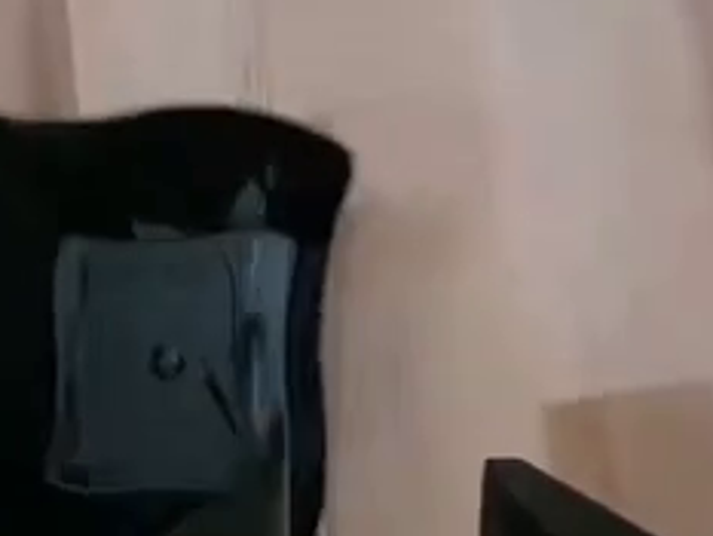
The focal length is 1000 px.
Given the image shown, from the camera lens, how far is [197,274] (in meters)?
0.181

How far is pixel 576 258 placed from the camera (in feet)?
0.619

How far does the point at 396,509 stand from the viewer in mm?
190

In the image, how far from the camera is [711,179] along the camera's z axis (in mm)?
185

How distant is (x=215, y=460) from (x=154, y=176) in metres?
0.054

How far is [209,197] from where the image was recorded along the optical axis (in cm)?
18.2

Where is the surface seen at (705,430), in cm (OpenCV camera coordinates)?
(6.2, 2.9, 17.9)

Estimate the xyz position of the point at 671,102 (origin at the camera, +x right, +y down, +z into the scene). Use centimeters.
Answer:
(5.8, -3.0, 18.9)

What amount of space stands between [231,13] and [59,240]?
63 millimetres

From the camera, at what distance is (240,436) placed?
0.572ft

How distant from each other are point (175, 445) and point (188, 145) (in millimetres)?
55

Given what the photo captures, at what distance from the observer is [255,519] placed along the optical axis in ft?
0.286

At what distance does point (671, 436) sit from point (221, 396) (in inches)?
3.18

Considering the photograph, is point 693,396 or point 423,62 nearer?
point 693,396

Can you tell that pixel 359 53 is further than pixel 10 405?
Yes

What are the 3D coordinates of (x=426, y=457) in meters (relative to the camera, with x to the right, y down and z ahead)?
(0.013, 0.036, 0.190)

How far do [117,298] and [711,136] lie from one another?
113 millimetres

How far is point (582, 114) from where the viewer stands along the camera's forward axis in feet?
0.630

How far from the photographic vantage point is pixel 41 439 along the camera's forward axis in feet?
0.596

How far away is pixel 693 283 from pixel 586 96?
1.58 inches
